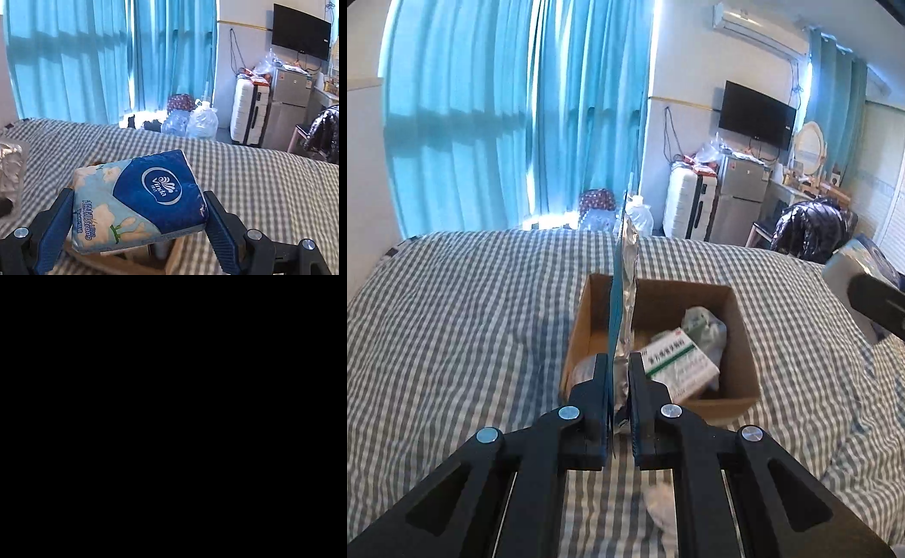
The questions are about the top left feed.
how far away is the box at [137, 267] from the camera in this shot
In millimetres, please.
239 millimetres

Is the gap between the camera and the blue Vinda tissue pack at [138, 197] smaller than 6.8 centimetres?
No

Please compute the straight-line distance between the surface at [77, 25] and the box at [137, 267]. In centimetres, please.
138 centimetres

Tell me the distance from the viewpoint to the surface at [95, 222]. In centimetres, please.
9 centimetres

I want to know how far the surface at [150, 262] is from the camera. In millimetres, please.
321 millimetres

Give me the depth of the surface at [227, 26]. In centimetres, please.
183 centimetres

